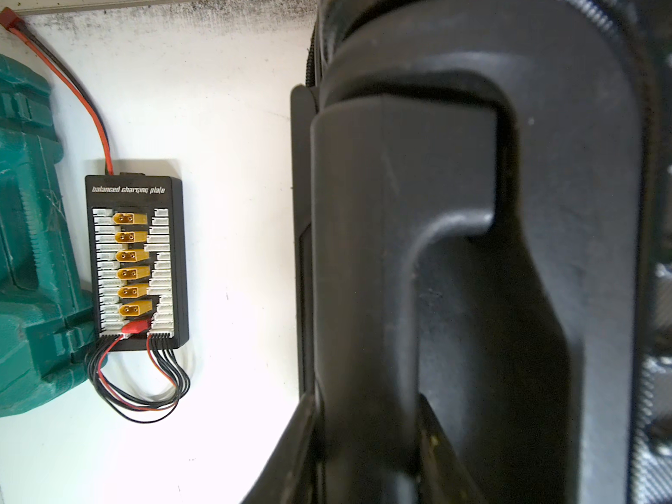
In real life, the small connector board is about 13.7 cm long.
